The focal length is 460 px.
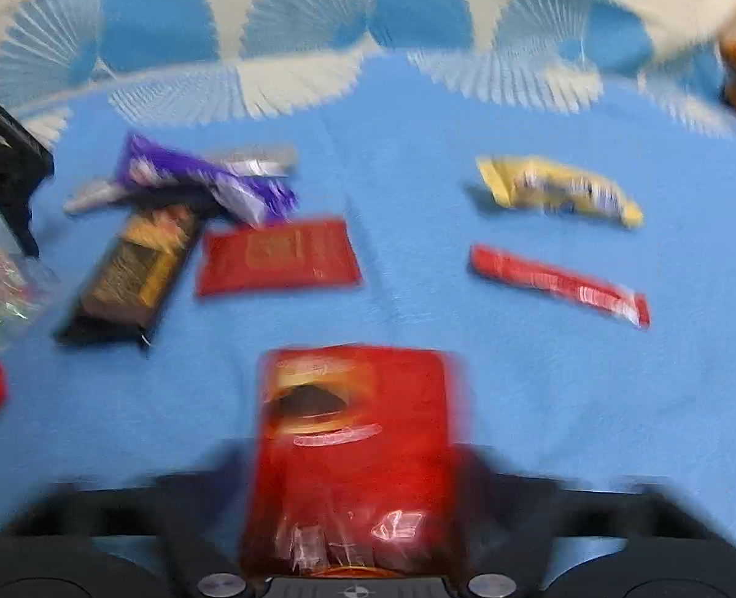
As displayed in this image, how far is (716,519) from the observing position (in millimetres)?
129

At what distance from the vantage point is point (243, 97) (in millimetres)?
388

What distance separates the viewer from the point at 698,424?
162mm

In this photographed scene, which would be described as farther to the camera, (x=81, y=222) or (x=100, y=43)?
(x=100, y=43)

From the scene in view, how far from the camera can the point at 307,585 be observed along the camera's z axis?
0.054 m

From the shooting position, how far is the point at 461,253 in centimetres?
23.5

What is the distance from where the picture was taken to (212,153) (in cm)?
30.4

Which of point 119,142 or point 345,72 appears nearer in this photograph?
point 119,142

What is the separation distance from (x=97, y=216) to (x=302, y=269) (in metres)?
0.153

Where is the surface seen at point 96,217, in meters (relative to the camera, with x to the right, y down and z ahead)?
(-0.173, -0.056, 0.255)

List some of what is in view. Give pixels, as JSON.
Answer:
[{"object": "red pouch", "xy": [357, 437]}]

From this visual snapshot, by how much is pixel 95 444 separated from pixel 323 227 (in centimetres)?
15.7

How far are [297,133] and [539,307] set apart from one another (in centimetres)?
22.4

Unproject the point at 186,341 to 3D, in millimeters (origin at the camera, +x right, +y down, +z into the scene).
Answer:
(-78, 17, 187)

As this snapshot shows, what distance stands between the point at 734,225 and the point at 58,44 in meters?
0.686

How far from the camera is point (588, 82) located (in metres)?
0.482

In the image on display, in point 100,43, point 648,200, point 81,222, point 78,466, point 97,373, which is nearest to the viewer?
point 78,466

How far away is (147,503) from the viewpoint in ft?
0.240
